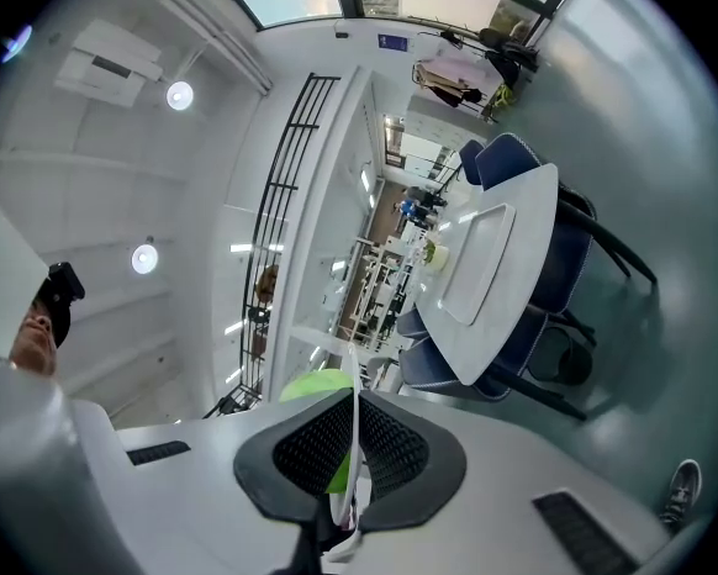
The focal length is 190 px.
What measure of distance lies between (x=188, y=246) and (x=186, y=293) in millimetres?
1192

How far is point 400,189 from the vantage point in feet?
21.36

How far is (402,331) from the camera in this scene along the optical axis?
115.0 centimetres

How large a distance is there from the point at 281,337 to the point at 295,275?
1.39 meters

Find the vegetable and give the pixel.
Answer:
[317, 385]

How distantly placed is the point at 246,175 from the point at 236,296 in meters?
3.66

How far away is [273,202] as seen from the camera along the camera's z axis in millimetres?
3376

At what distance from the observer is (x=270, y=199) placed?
338.4 cm

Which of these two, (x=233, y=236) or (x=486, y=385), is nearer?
(x=486, y=385)

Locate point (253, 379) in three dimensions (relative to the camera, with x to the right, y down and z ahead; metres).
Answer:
(-2.970, 2.548, 4.445)

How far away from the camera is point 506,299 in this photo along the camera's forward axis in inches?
15.44

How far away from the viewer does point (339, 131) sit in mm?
2780

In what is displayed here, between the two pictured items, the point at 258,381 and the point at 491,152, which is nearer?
the point at 491,152

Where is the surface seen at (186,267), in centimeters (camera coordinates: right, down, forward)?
(-391.1, -53.3, 334.9)

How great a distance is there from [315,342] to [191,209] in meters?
3.81

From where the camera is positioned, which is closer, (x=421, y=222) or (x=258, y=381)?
(x=258, y=381)

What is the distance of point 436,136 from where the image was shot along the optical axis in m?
3.46

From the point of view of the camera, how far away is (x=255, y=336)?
4162mm
